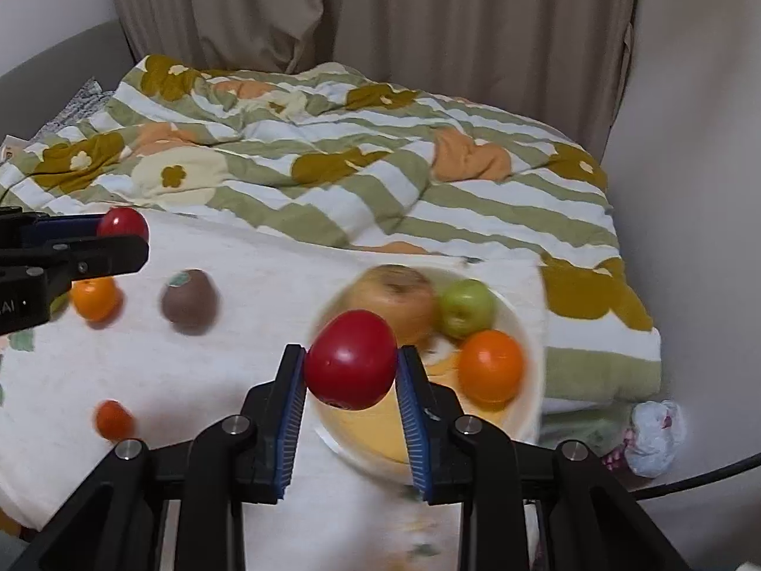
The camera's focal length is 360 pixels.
Input: Which direction word would mislead someone about where the green apple located at x=465, y=304 is relative to the large apple located at x=348, y=367, right or left?
Output: Left
Input: If you average the pixel positions of the green apple located at x=465, y=304 and the large apple located at x=348, y=367, is the result to the right or left of the green apple located at x=465, y=304?
Output: Left
